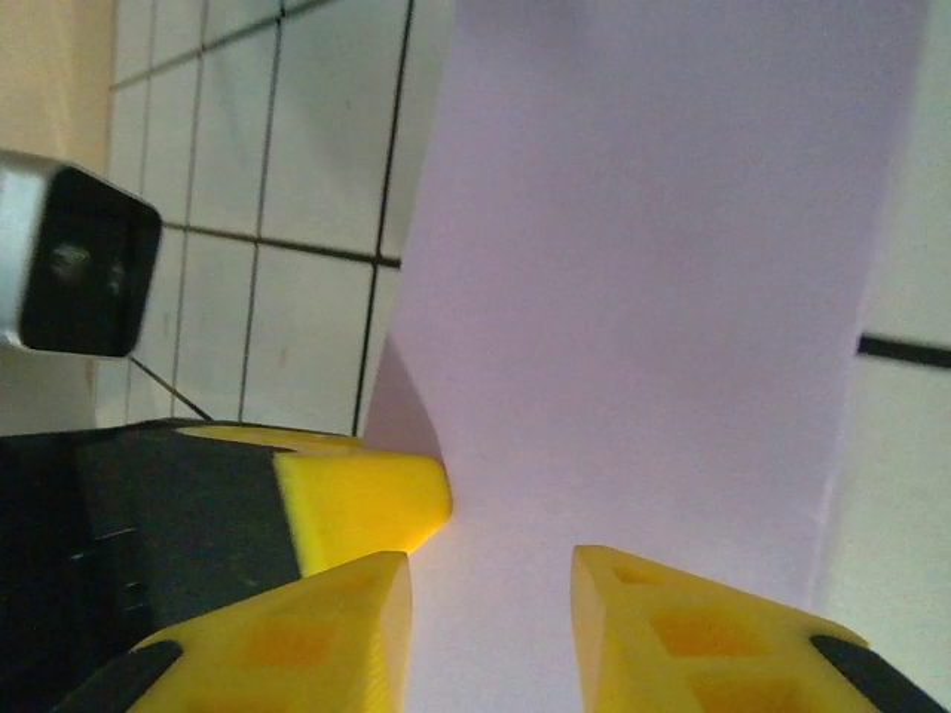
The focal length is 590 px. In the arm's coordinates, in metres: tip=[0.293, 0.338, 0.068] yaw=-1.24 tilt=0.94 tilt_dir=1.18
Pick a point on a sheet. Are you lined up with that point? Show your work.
Sheet: pixel (669, 253)
Spot straight below the gripper: (660, 530)
Gap right in the picture ≈ 0.007 m
Gap up in the picture ≈ 0.061 m
Picture right, in the arm's axes = (cos(yaw), sin(yaw)) = (cos(-1.24), sin(-1.24)) = (0.325, -0.946)
Picture up, in the arm's axes = (-sin(yaw), cos(yaw)) = (0.946, 0.325)
Move = gap right · picture right + gap up · picture up = 0.007 · (0.325, -0.946) + 0.061 · (0.946, 0.325) = (0.060, 0.013) m
Goal = tip + move = (0.293, 0.338) + (0.060, 0.013) = (0.353, 0.351) m
Distance to move = √(0.060² + 0.013²) = 0.061 m
Lined up (within 0.02 m)? 0.061 ≥ 0.02, so no
